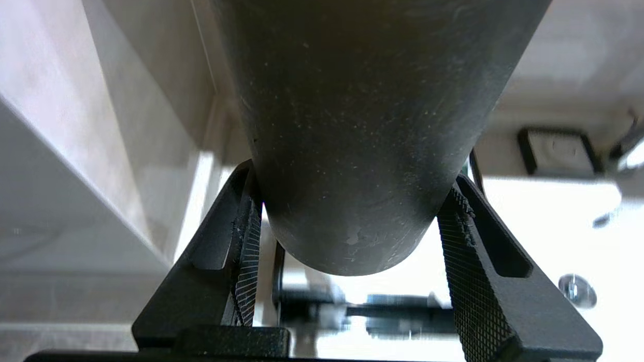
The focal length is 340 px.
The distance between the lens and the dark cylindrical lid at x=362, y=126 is 57 mm.
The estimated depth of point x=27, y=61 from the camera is 148 mm.
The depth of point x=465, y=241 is 87 mm.
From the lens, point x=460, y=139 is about 66 mm away.
